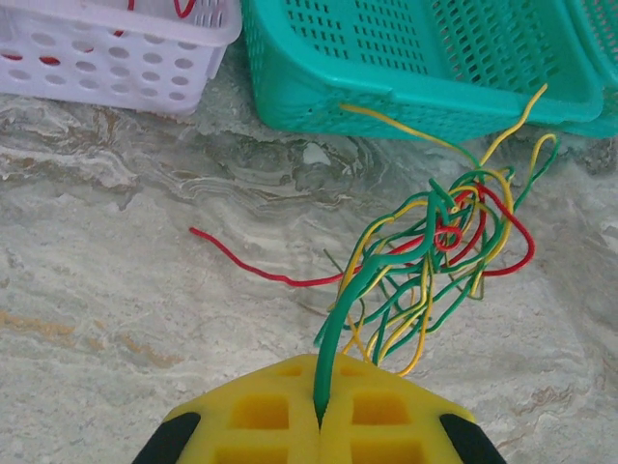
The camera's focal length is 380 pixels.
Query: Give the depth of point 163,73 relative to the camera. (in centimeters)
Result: I'd estimate 19.3 cm.
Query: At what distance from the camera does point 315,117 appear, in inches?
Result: Around 9.5 in.
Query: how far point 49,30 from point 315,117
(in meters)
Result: Straight line: 0.141 m.
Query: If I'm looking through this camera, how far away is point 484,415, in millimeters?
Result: Roughly 272 mm from the viewpoint.
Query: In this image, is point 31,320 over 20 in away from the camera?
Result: nope
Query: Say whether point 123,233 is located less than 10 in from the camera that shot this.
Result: yep
